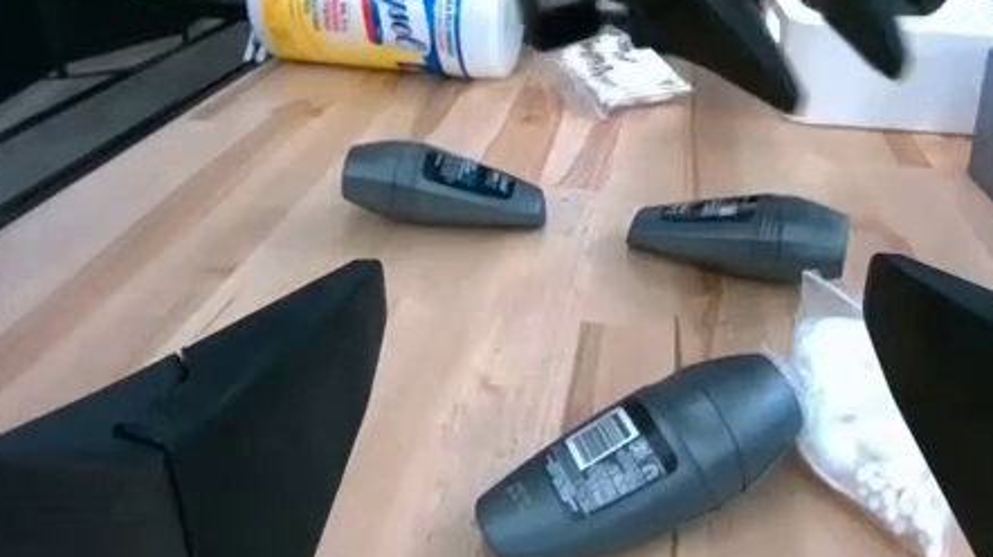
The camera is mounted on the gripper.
- gap between jaw tips and the white packet at (859, 450)? Round it. Spell it out.
- Eight inches.
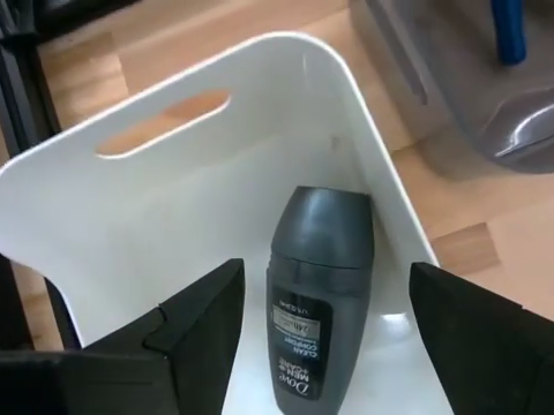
- gap between jaw tips and the white plastic bin at (125, 223)? Round it. Spell it out.
- Five inches.
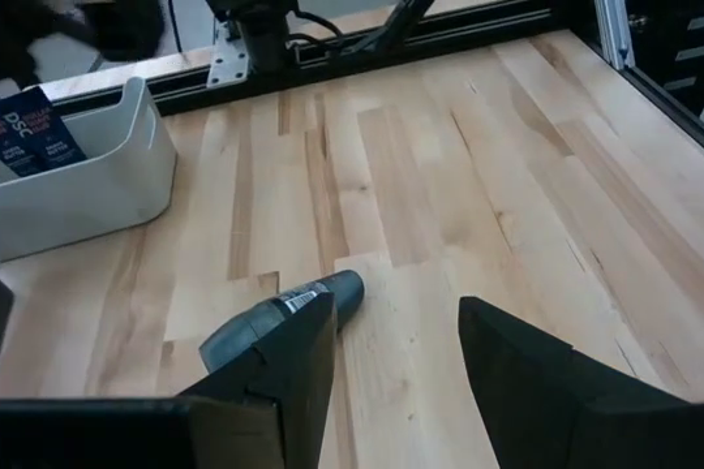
- gap between jaw tips and the white plastic bin at (12, 215)? Round it. Spell it out.
- Fifteen inches.
